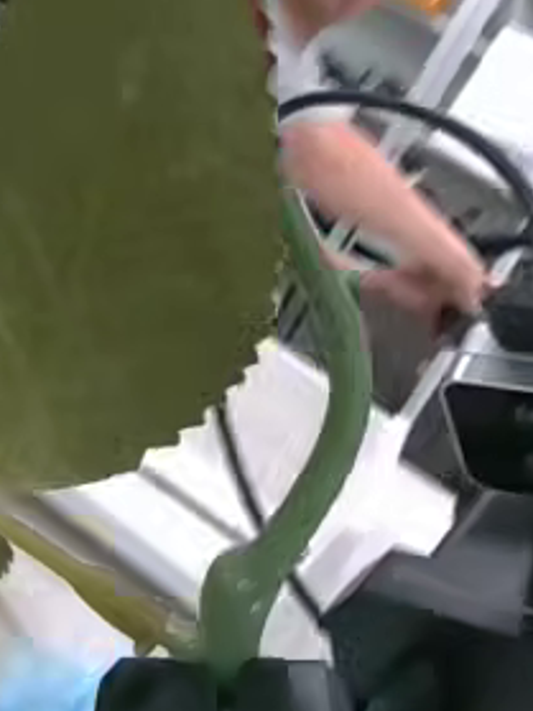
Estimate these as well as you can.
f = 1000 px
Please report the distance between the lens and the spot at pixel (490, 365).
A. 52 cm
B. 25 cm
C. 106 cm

B

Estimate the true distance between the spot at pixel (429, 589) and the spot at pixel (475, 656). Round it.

2 cm.

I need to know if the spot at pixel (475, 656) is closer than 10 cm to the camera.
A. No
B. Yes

A

